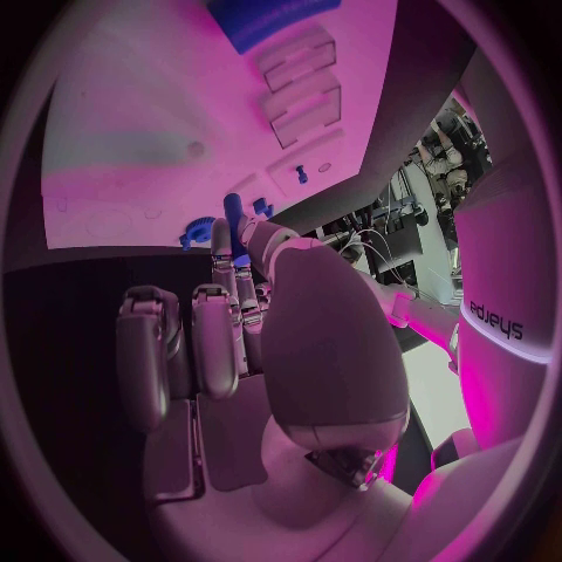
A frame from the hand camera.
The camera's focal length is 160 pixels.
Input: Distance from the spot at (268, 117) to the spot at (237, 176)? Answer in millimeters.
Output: approx. 89 mm
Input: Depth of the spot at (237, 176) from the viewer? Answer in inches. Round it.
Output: approx. 7 in
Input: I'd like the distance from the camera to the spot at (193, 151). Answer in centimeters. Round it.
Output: approx. 12 cm
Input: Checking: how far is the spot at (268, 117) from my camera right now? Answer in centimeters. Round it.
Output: approx. 11 cm
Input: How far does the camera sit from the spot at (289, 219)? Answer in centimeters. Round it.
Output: approx. 44 cm
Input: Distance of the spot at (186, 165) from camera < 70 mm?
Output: no
